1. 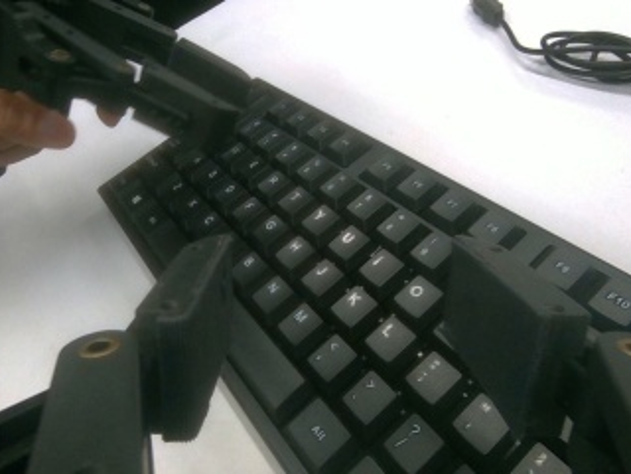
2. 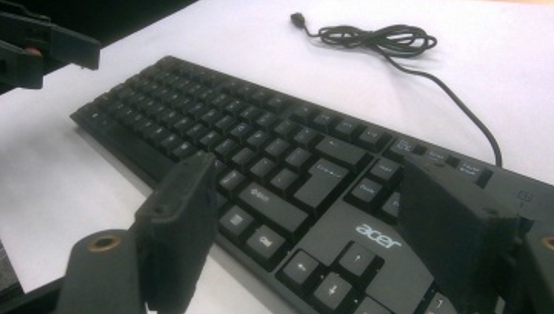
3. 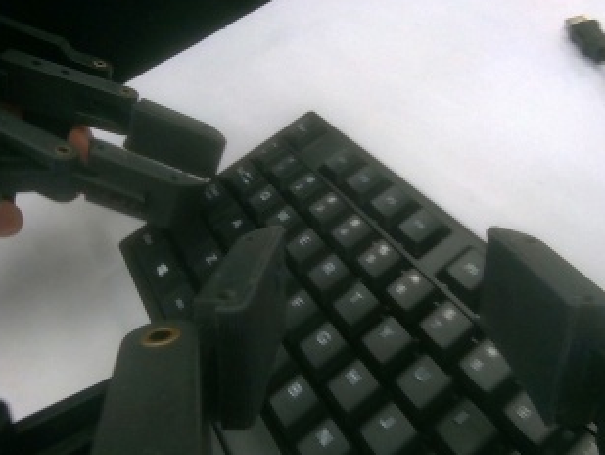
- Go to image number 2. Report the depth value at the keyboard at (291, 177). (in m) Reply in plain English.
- In camera coordinates, the keyboard at (291, 177) has a depth of 0.203 m.
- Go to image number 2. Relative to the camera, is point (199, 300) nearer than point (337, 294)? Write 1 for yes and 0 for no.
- 0
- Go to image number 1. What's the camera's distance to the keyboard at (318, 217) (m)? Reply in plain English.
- The distance between the lens and the keyboard at (318, 217) is 0.191 m.
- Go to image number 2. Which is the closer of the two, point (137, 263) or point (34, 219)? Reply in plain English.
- Looking at point (137, 263) and point (34, 219), what sits nearer the lens is point (137, 263).
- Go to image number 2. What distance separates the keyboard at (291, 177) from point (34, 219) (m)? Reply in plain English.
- The direct distance between the keyboard at (291, 177) and point (34, 219) works out to 0.201 m.
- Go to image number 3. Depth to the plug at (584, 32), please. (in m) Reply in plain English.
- The z-distance from the camera to the plug at (584, 32) is 0.234 m.
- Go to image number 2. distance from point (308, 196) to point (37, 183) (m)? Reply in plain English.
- Straight-line distance, point (308, 196) to point (37, 183): 0.242 m.
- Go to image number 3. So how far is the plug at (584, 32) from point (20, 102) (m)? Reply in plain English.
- Taking depth into account, the plug at (584, 32) and point (20, 102) are 0.294 m apart.
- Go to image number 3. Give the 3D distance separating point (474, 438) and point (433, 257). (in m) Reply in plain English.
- The real-world distance between point (474, 438) and point (433, 257) is approximately 0.066 m.
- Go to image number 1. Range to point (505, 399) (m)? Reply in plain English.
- Looking through the camera, point (505, 399) is about 0.078 m away.
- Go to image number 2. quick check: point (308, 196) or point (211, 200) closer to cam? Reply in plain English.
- In the comparison between point (308, 196) and point (211, 200), the closer to the camera is point (211, 200).
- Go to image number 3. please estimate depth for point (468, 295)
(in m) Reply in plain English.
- The photo places point (468, 295) at a depth of 0.147 m.
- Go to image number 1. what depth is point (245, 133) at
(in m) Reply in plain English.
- Relative to the camera, point (245, 133) sits at a depth of 0.245 m.
